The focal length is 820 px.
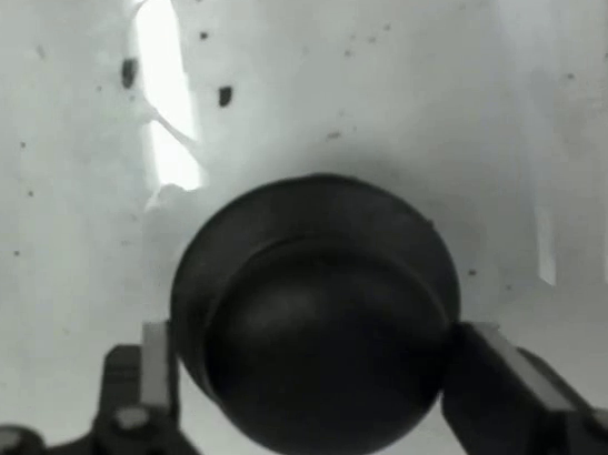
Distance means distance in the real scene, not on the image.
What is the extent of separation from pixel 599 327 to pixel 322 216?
3.58 inches

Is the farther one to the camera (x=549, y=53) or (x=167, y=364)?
(x=549, y=53)

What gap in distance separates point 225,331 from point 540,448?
2.35 inches

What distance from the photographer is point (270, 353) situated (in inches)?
6.28

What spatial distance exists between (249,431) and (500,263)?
0.272ft

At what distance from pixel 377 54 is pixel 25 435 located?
12.4 centimetres

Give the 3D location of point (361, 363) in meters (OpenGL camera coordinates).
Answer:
(0.011, -0.026, -0.161)

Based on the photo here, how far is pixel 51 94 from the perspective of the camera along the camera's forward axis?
0.194 meters

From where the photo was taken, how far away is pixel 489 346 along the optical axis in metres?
0.160

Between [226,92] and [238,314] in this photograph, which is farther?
[226,92]

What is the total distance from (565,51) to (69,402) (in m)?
0.152

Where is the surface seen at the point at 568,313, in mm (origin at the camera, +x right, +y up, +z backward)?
(66, -22, -221)

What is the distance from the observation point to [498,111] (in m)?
0.204

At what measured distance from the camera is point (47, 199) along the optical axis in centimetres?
20.1

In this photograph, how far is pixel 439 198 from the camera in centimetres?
20.9

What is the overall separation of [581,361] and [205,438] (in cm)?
10.1

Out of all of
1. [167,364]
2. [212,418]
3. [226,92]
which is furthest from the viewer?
[212,418]

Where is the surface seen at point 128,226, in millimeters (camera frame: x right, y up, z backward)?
(-45, 0, -205)

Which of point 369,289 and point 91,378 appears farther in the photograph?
point 91,378

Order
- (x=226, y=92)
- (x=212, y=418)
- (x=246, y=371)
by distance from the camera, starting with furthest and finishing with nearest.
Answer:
(x=212, y=418), (x=226, y=92), (x=246, y=371)

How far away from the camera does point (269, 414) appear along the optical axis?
0.536 ft

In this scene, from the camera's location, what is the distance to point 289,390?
16.2cm

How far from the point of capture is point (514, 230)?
213 millimetres
